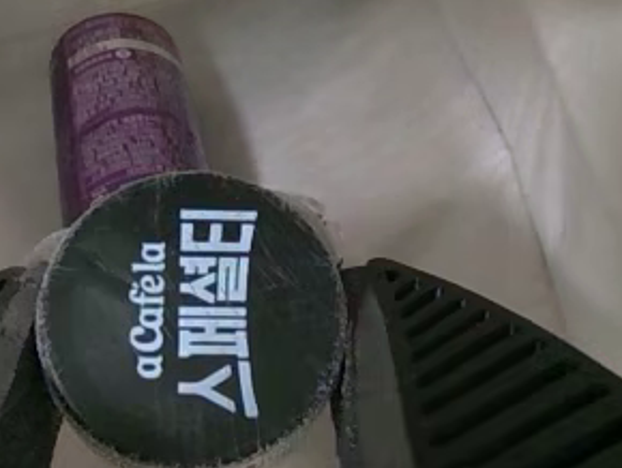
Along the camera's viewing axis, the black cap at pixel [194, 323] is 9.8 cm out.
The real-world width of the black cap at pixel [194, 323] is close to 3.6 cm.
